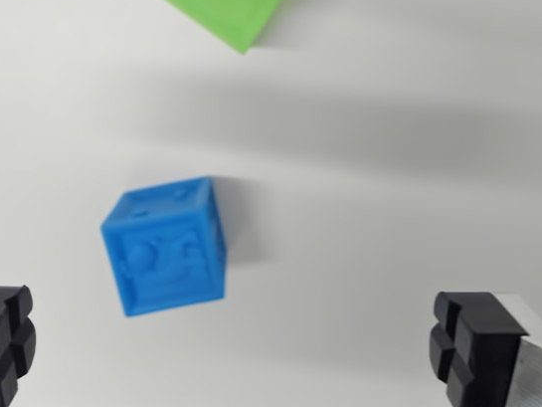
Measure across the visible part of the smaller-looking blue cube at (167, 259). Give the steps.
Physical size ≈ 6.9 cm
Opposite edges: (153, 187), (177, 306)
Size in pixels = sqrt((177 - 153)^2 + (306 - 187)^2) = 121 px
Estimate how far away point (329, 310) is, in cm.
32.2
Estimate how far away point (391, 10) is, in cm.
27.4
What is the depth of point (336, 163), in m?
0.30
